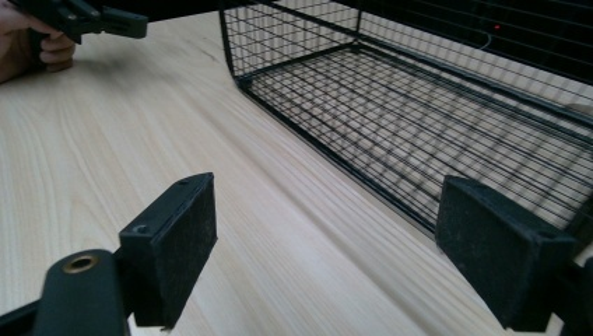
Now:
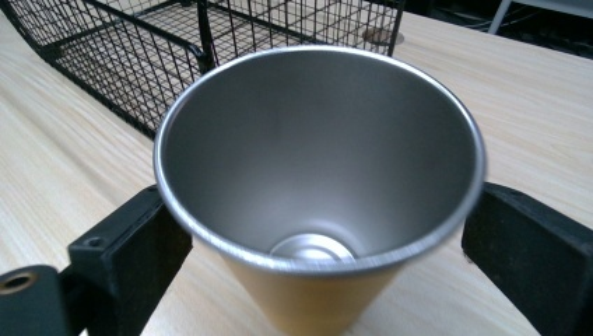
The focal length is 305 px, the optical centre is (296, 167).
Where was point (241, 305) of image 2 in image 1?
out of view
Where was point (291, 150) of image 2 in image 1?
out of view
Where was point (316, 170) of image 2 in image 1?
out of view
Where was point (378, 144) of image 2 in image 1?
out of view
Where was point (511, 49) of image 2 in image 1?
out of view
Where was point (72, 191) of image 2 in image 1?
[309, 243]
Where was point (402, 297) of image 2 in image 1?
out of view
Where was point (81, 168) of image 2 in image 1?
[311, 217]
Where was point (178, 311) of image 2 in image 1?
out of view
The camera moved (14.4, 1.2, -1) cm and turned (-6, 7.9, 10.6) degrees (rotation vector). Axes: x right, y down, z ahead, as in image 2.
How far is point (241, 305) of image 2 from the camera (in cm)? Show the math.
Same point in image 1: out of view, so can't triangulate
Depth ≈ 15.8 cm
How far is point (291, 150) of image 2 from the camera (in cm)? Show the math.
Same point in image 1: out of view, so can't triangulate
Depth ≈ 11.8 cm
